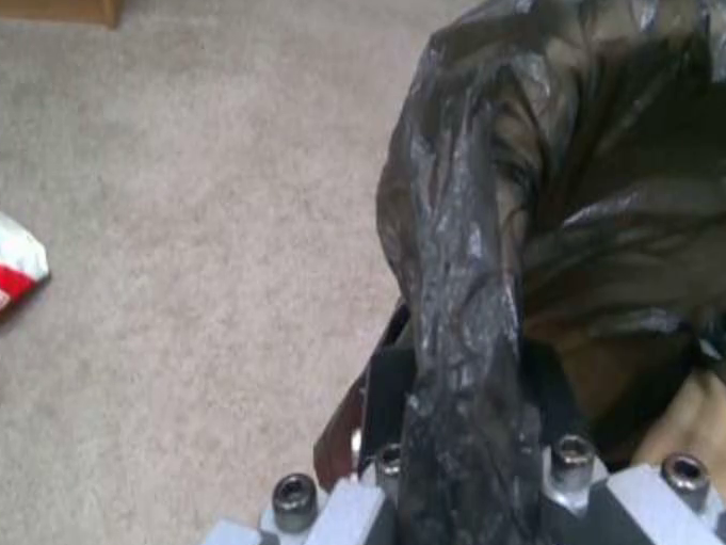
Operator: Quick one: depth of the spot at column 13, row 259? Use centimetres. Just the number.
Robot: 71.7
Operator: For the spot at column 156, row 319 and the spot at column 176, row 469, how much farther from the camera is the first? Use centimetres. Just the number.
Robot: 12.7
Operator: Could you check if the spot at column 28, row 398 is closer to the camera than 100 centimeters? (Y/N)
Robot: Y
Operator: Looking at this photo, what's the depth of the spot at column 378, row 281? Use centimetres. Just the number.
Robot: 78.6
